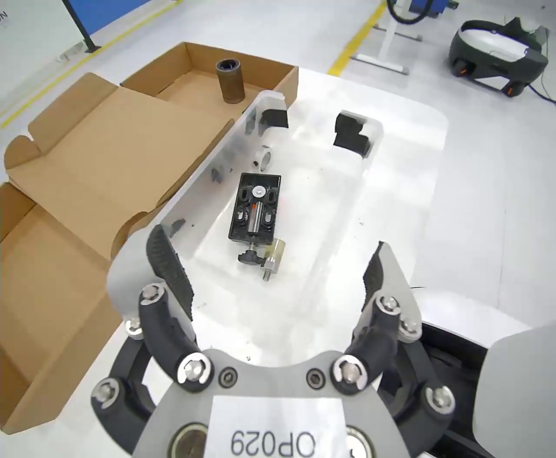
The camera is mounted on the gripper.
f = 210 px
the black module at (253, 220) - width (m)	0.061
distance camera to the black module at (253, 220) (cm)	29.2
